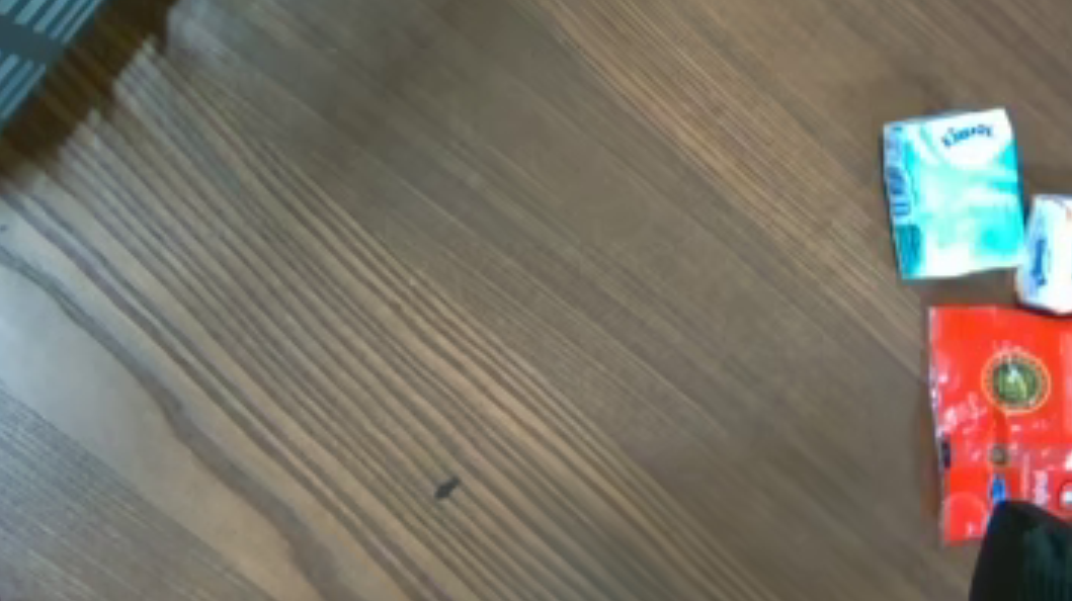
Teleop here, how wide is the teal pack so I can set the jaws?
a: 85mm b: 55mm
b
Estimate the camera's range to the teal pack.
a: 833mm b: 438mm c: 3015mm d: 1585mm
b
